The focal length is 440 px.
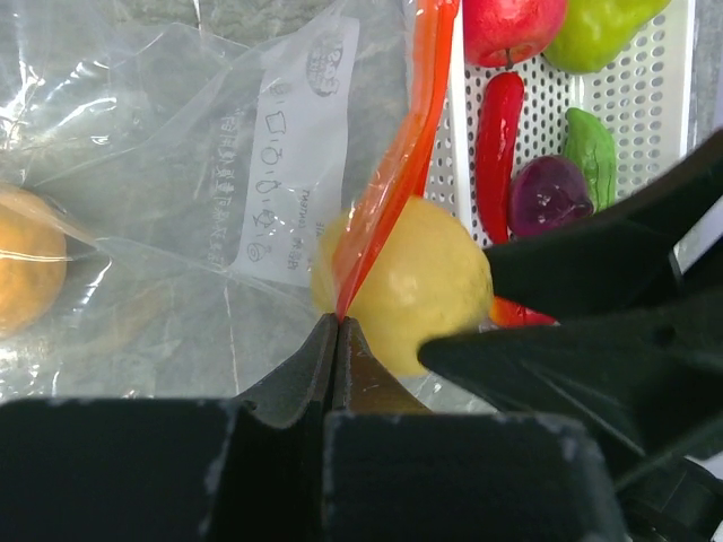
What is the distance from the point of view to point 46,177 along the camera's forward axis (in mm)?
238

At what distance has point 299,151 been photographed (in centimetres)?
30.2

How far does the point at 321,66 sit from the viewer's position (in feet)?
0.981

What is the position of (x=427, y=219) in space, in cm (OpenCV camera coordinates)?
(2.6, -2.1, 16.9)

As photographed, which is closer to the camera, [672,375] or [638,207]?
[672,375]

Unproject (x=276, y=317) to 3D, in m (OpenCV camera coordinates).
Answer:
(-0.059, 0.031, 0.314)

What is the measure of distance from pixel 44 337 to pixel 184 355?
0.255 ft

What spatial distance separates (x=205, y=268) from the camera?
28.5 centimetres

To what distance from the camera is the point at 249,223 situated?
0.964ft

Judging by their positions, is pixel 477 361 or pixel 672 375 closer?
pixel 672 375

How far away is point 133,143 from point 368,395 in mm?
239

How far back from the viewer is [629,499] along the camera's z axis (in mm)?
388

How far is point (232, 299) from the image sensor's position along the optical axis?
0.297 m

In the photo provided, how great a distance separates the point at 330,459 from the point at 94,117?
278 mm

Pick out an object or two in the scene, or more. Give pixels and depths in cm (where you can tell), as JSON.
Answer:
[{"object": "red chilli", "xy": [497, 136], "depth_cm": 34.2}, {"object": "clear zip-top bag", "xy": [170, 169]}, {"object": "red apple", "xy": [515, 25], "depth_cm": 28.8}, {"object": "purple vegetable", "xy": [549, 194], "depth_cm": 34.1}, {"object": "green pepper", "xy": [592, 29], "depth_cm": 33.3}, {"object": "zipper strip", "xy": [407, 147]}]

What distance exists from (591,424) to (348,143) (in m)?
0.238

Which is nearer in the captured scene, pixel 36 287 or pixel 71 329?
pixel 36 287

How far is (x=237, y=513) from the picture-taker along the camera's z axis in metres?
0.039
